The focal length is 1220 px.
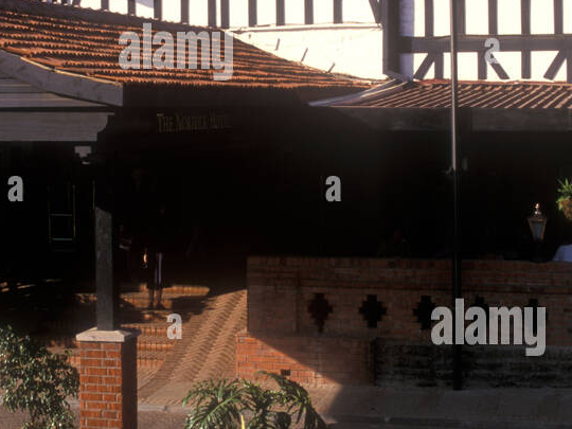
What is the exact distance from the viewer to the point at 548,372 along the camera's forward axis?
45.5ft

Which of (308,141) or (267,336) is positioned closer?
(267,336)

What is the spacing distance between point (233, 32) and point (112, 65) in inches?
356

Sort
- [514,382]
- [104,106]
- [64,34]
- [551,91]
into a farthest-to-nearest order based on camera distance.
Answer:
[551,91]
[514,382]
[64,34]
[104,106]

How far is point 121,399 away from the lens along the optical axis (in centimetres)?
929

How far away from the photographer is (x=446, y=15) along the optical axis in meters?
19.3

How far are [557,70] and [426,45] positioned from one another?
2032mm

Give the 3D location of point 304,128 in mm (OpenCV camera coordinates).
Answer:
(233, -1082, 15440)

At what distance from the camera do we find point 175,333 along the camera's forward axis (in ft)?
51.0

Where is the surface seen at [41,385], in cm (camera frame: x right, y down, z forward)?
(-194, 135, 973)

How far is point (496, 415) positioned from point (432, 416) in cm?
64

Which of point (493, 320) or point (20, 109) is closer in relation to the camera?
point (20, 109)

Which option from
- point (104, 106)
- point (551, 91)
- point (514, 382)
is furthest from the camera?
point (551, 91)

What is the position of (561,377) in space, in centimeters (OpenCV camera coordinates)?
(298, 175, 1381)

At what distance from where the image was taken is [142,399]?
13571 millimetres

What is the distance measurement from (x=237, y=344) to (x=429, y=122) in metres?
3.80

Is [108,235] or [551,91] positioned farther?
[551,91]

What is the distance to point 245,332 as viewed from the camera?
1472 centimetres

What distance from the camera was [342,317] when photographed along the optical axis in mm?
14155

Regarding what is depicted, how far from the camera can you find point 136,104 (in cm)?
941

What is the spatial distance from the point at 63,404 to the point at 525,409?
207 inches

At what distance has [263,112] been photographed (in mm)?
13369

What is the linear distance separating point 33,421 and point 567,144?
11065 mm
